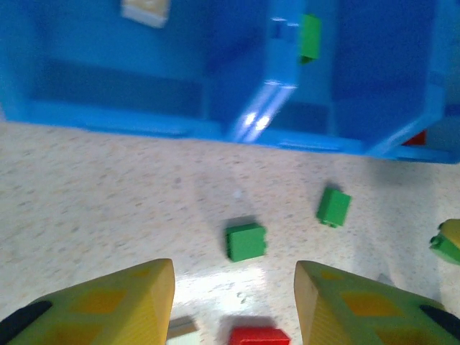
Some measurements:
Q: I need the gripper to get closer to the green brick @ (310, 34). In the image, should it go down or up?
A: Up.
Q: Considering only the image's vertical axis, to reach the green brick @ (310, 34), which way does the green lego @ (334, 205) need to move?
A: Up.
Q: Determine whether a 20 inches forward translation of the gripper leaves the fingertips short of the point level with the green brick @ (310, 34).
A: No.
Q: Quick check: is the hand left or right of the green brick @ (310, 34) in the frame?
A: Left.
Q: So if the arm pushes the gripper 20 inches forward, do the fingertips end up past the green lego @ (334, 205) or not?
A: Yes.
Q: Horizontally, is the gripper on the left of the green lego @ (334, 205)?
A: Yes.
